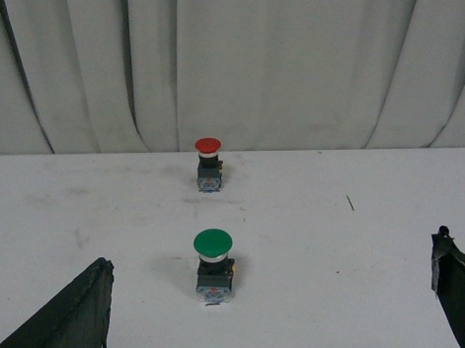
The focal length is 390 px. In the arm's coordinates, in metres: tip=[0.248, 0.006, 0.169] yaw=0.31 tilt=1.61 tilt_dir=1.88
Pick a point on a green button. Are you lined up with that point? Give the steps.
Green button: at (211, 243)
Going straight down, the gripper lands: below the picture
Offset right in the picture: about -0.024 m
Offset up in the picture: about 0.229 m
Picture right, in the arm's axes = (cos(yaw), sin(yaw)) = (cos(0.31), sin(0.31)) = (0.952, 0.305)
Picture up, in the arm's axes = (-sin(yaw), cos(yaw)) = (-0.305, 0.952)
Move = offset right * picture right + offset up * picture up = -0.024 * (0.952, 0.305) + 0.229 * (-0.305, 0.952) = (-0.093, 0.211) m
Target = tip + move = (0.248, 0.006) + (-0.093, 0.211) = (0.155, 0.217) m
Distance to move = sqrt((-0.093)^2 + 0.211^2) = 0.231 m
Lined up (within 0.02 m)? 0.231 >= 0.02, so no
